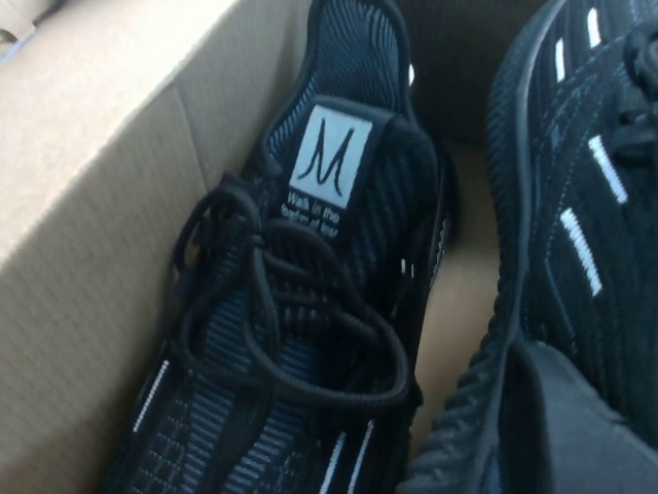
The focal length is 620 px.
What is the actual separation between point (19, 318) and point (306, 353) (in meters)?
0.077

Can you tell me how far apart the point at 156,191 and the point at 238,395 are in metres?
0.068

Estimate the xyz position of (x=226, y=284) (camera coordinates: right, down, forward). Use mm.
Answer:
(-30, 7, 189)

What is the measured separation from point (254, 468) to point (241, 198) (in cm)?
7.8

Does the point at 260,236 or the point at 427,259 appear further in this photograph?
the point at 427,259

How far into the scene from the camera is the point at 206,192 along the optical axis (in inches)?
8.75

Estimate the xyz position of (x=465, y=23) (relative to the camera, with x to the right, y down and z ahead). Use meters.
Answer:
(0.059, -0.101, 0.267)

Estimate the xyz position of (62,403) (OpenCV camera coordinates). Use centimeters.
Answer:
(-7.6, 4.2, 18.3)

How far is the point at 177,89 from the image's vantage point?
0.190m

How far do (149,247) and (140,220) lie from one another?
0.012m

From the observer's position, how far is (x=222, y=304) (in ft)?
0.626

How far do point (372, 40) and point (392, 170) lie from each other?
3.18 inches

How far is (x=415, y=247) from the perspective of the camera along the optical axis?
206 mm

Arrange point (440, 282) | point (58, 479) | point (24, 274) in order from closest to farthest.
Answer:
1. point (24, 274)
2. point (58, 479)
3. point (440, 282)

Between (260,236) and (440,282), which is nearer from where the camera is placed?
(260,236)

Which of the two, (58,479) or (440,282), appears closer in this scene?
(58,479)

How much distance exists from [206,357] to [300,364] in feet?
0.096

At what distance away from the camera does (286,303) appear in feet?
0.590

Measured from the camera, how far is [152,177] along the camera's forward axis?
0.627 feet

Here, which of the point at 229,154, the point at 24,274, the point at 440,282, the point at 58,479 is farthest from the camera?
the point at 440,282

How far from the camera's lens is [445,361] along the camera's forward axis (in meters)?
0.262

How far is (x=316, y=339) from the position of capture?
7.28 inches

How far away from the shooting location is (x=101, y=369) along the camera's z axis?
19.6cm
